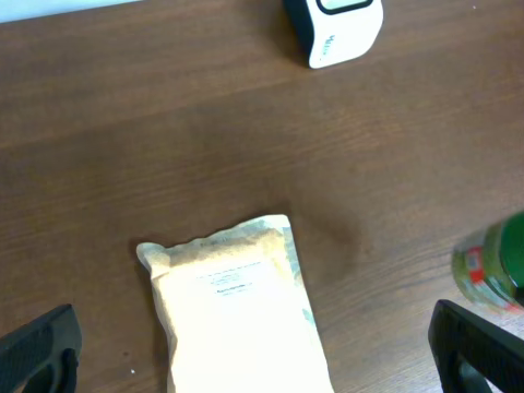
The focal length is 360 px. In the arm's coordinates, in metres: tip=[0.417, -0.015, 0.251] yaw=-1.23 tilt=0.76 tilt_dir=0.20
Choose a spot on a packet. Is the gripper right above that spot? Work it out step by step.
Packet: pixel (230, 296)
Going straight down, the gripper lands at: (220, 309)
Gap right in the picture ≈ 0.008 m
Gap up in the picture ≈ 0.012 m
Picture right, in the arm's axes = (cos(yaw), sin(yaw)) = (cos(-1.23), sin(-1.23)) = (0.334, -0.942)
Picture up, in the arm's axes = (-sin(yaw), cos(yaw)) = (0.942, 0.334)
Move = gap right * picture right + gap up * picture up = 0.008 * (0.334, -0.942) + 0.012 * (0.942, 0.334) = (0.014, -0.004) m
New position = tip + move = (0.417, -0.015) + (0.014, -0.004) = (0.431, -0.019) m
Length of the move = sqrt(0.014^2 + (-0.004)^2) = 0.015 m
Lined up (within 0.02 m)? 0.015 < 0.02, so yes
